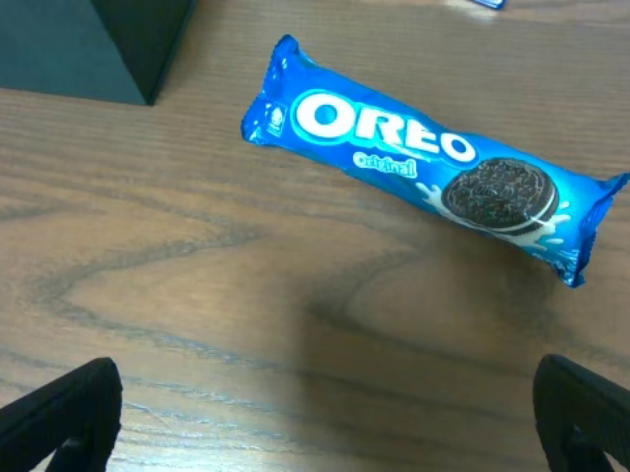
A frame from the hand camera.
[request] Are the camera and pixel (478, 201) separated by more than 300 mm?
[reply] Nope.
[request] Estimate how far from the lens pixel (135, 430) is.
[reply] About 18.6 cm.
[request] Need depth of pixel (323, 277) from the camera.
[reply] About 21.2 cm.
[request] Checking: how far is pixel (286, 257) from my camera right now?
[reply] About 21.7 cm.
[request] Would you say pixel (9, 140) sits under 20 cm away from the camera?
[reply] Nope.
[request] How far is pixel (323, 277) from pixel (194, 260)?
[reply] About 6.6 cm.
